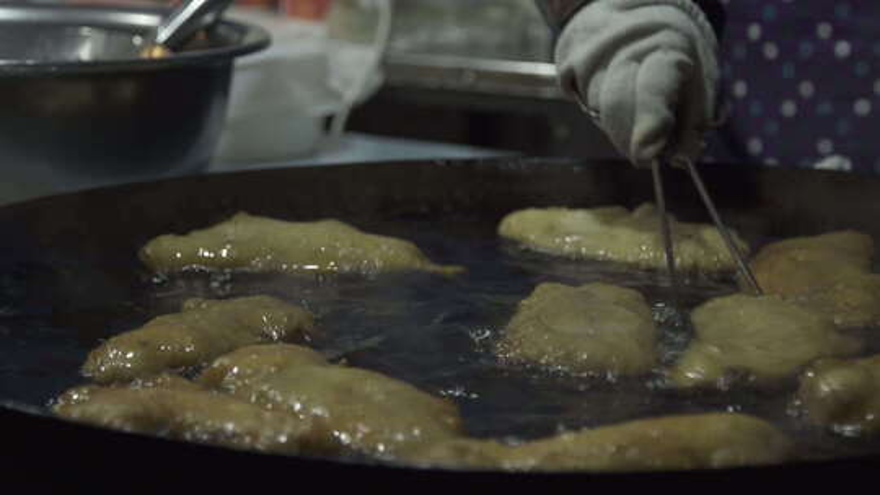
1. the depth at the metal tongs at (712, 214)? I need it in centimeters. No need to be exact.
135 centimeters
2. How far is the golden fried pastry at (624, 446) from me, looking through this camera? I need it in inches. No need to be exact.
41 inches
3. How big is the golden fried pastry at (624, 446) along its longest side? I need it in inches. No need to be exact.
8 inches
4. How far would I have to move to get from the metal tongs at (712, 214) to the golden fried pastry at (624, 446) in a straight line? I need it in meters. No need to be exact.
0.33 meters
